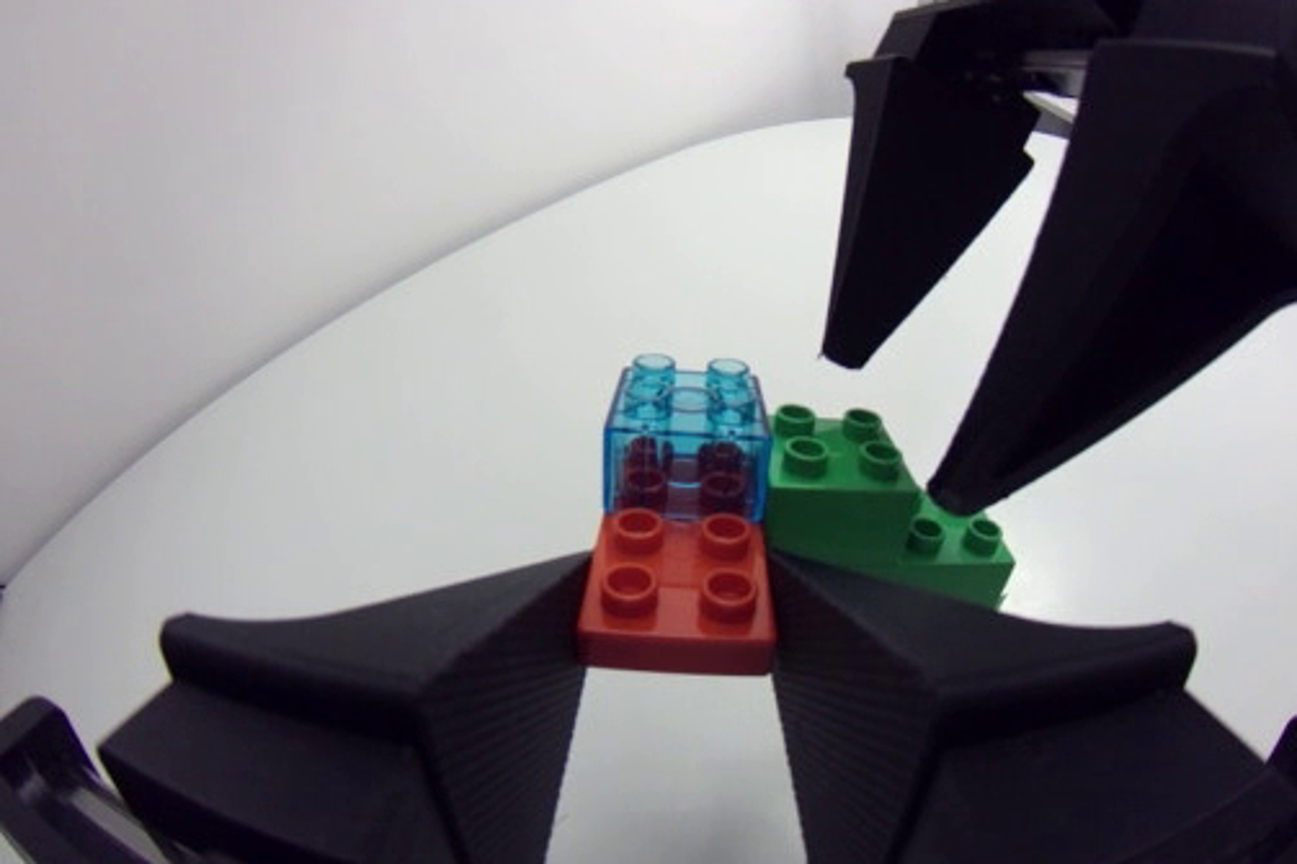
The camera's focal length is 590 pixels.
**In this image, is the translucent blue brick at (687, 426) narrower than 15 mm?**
no

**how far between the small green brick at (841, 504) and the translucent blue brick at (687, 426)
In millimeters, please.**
~34 mm

